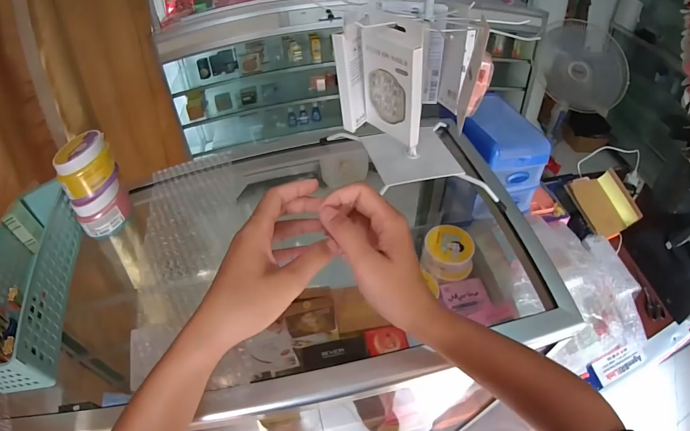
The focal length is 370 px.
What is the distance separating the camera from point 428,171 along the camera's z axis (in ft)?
1.497

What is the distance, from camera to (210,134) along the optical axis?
2017mm

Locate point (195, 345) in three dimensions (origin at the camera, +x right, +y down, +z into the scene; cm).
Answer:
(-9.9, 8.1, 21.9)

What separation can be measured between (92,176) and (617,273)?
2.941 ft

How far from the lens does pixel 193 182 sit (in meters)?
0.513

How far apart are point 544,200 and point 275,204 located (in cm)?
64.1

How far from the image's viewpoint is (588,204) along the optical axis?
72.9 cm

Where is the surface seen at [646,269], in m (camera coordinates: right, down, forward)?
(0.695, 0.079, 0.651)

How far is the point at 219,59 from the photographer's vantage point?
1528 millimetres

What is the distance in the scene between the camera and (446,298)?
1.851 feet

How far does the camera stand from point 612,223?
71.8 cm

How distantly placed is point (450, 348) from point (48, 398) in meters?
0.730

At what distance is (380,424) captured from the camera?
1073 millimetres

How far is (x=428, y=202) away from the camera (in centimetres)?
70.1

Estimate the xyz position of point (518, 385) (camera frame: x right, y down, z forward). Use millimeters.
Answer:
(138, 126, 247)
